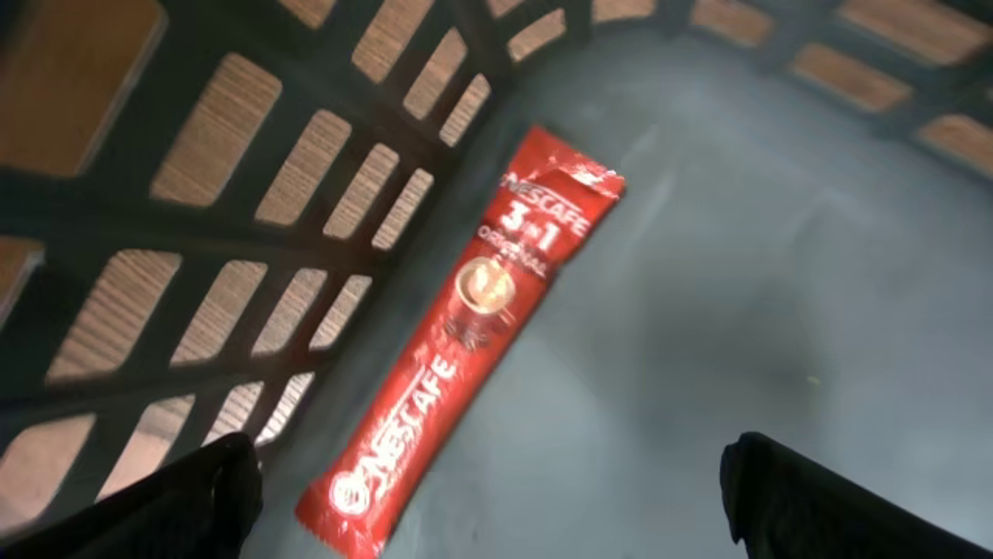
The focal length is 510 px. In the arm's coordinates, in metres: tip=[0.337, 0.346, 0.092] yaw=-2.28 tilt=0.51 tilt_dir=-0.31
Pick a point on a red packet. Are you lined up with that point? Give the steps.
Red packet: pixel (560, 191)
Spot straight below the gripper: (540, 387)
Gap right in the picture ≈ 0.008 m
Gap up in the picture ≈ 0.062 m
Picture right, in the arm's axes = (cos(yaw), sin(yaw)) = (cos(-2.28), sin(-2.28)) = (-0.651, -0.759)
Picture up, in the arm's axes = (-sin(yaw), cos(yaw)) = (0.759, -0.651)
Move = gap right × picture right + gap up × picture up = 0.008 × (-0.651, -0.759) + 0.062 × (0.759, -0.651) = (0.042, -0.046) m
New position = tip + move = (0.337, 0.346) + (0.042, -0.046) = (0.379, 0.300) m
Length of the move = √(0.042² + (-0.046)²) = 0.062 m
Lined up (within 0.02 m)? 0.062 ≥ 0.02, so no
